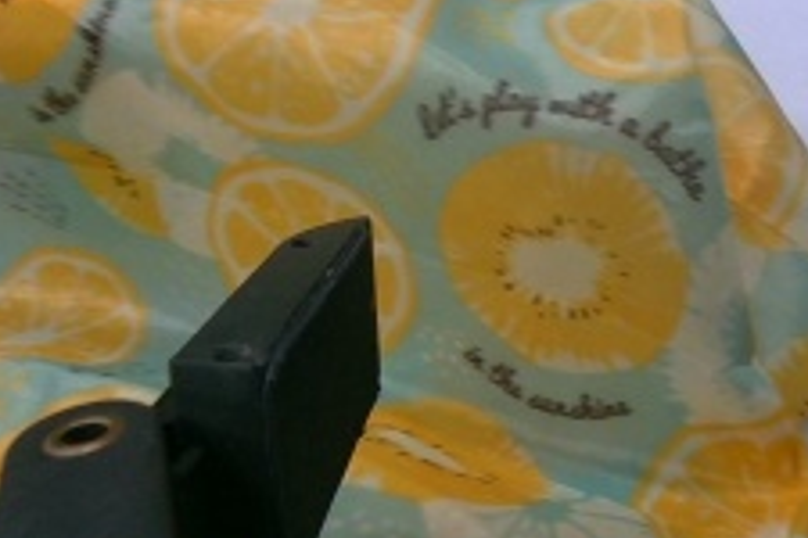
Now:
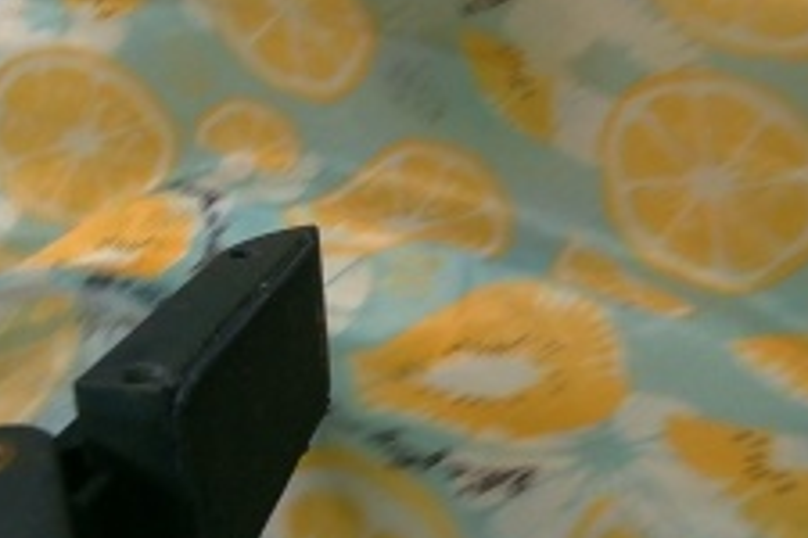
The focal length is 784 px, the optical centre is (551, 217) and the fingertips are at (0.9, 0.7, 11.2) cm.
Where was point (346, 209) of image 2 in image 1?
out of view
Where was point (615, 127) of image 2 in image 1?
[218, 218]
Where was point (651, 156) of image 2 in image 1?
[255, 243]
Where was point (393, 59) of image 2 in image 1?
out of view
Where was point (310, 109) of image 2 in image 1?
out of view
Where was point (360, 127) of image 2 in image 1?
out of view
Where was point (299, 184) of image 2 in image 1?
out of view
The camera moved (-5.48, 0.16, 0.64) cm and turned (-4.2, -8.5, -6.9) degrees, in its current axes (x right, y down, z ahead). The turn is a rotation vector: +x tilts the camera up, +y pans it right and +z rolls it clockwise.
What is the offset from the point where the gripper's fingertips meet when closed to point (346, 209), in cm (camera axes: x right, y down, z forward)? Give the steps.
In image 1: out of view, so can't triangulate
Depth ≈ 18.5 cm
Right of the camera = (x - centre x) × depth / focal length = (346 - 551) × 18.5 / 784 = -4.8 cm
Down from the camera = (y - centre y) × depth / focal length = (209 - 217) × 18.5 / 784 = -0.2 cm
Offset = (right, down, depth) - fingertips = (-4.8, -0.2, 18.5) - (0.9, 0.7, 11.2) = (-5.7, -0.9, 7.3) cm
Between the fingers? no
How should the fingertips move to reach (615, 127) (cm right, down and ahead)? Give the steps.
In image 1: (218, 218)
Lens distortion: small
With the camera's turn undone = (218, 218) rotated by (4.2, 8.5, 6.9) degrees = (352, 130)
Disparity in x = 352 - 615 = -263 px
Pixels from centre = 352 - 551 = -199 px
Depth = (focal length × move right - pixels from centre × move ahead) / disparity = (784 × (-5.48) - (-199) × 0.64) / (-263) = (-4296.32 - (-127.36)) / (-263) = -4168.96 / (-263) = 15.9 cm
Right of the camera = (x - centre x) × depth / focal length = (615 - 551) × 15.9 / 784 = 1.3 cm
Down from the camera = (y - centre y) × depth / focal length = (127 - 217) × 15.9 / 784 = -1.8 cm
Offset = (right, down, depth) - fingertips = (1.3, -1.8, 15.9) - (0.9, 0.7, 11.2) = (0.4, -2.5, 4.7) cm
Between the fingers? no
